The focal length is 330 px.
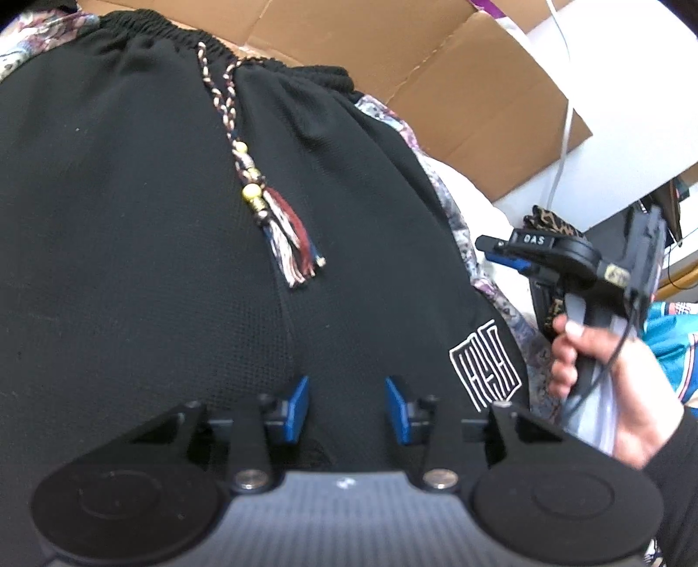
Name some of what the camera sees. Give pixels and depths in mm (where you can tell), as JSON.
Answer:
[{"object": "tasselled drawstring", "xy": [279, 227], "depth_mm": 173}, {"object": "white logo", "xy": [484, 371]}]

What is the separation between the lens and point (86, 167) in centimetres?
11.6

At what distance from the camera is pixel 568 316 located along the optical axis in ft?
0.723

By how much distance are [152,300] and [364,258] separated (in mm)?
131

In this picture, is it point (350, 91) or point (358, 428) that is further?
point (350, 91)

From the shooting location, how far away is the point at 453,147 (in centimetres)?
39.5

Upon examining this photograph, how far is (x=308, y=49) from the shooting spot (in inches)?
12.11

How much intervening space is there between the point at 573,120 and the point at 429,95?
7.82 inches

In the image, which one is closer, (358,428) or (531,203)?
(358,428)

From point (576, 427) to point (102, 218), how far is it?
1.058 ft

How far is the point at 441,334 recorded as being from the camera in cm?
22.5

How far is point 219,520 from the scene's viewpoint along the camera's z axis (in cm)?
4.5

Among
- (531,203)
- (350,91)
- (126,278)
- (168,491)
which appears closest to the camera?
(168,491)

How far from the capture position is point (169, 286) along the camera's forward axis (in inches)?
5.06

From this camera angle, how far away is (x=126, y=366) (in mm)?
106

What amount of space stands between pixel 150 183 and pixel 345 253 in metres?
0.122

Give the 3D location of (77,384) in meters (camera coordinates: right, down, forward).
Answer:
(-0.104, 0.030, 0.090)

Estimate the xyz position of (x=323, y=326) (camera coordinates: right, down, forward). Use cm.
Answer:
(-1.2, 1.1, 16.7)
